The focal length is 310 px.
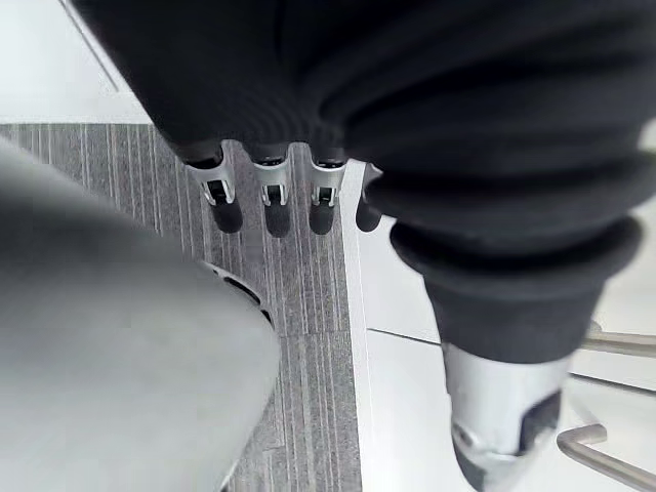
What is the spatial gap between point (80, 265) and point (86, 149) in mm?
602

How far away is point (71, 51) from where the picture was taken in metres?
0.379

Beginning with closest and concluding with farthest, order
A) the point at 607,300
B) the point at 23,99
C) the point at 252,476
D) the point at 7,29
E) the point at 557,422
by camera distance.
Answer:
the point at 557,422, the point at 607,300, the point at 7,29, the point at 23,99, the point at 252,476

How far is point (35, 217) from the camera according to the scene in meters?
0.096

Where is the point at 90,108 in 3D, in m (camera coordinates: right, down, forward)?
(-0.402, -0.245, 0.511)

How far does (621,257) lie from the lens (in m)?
0.057

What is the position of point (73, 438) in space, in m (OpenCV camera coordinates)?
(-0.072, 0.050, 0.086)

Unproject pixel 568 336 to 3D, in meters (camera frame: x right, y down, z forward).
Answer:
(0.050, 0.017, 0.067)

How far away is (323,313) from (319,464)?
29.6 centimetres

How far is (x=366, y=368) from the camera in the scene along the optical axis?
641mm

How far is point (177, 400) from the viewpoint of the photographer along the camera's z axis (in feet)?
0.375

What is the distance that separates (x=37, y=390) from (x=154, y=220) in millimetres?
552

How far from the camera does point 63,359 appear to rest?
0.088 meters

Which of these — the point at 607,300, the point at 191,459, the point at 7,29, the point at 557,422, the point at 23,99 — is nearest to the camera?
the point at 557,422

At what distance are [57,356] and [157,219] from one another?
1.796ft

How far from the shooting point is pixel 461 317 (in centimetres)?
6.9

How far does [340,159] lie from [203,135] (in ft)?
0.212

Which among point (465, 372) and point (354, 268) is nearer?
point (465, 372)

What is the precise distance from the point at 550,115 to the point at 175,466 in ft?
0.474

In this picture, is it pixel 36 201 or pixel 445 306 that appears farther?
pixel 36 201

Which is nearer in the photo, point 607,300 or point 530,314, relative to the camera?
point 530,314

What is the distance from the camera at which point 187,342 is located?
12.2cm

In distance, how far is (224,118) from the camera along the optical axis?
0.078 metres
